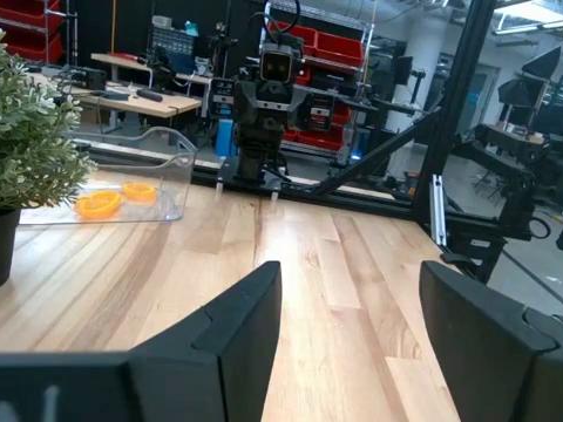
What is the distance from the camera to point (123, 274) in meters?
0.43

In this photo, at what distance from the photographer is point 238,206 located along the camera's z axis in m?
0.68

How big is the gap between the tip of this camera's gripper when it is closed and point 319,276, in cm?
40.2

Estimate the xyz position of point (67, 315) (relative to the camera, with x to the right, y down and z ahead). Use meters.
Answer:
(-0.190, 0.094, 0.357)

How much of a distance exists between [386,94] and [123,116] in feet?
8.06

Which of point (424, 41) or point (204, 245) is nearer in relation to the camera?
point (204, 245)

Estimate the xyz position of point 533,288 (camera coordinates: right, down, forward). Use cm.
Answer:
(184.6, 57.3, 259.7)

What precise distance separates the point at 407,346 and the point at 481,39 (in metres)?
0.60

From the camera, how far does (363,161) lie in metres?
0.75

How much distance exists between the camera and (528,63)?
165.79 inches

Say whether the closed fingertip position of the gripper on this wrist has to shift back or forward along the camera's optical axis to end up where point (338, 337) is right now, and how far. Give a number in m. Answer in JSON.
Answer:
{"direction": "forward", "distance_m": 0.281}

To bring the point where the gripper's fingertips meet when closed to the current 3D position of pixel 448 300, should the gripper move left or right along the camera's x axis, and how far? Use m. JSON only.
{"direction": "right", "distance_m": 0.017}

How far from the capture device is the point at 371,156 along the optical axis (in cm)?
74.7

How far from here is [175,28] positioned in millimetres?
4262

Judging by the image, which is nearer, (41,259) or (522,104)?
(41,259)

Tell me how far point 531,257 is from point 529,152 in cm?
303.0

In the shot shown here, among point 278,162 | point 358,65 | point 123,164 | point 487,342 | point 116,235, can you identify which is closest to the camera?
point 487,342

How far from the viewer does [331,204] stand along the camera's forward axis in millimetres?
776

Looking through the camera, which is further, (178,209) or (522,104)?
(522,104)

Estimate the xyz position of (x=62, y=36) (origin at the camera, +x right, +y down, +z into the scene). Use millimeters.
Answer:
(-2311, -1854, 4275)

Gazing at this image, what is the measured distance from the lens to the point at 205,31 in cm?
425.1

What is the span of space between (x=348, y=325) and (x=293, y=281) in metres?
0.10

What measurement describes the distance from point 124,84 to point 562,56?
4602 millimetres

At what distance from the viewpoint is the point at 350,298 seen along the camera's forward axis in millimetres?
462

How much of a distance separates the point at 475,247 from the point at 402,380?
56.2 cm

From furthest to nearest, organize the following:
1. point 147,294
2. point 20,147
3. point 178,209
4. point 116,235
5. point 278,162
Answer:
point 278,162 > point 178,209 > point 116,235 > point 147,294 > point 20,147

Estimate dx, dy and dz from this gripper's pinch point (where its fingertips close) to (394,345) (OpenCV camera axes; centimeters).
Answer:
(9.9, 12.2, 28.3)
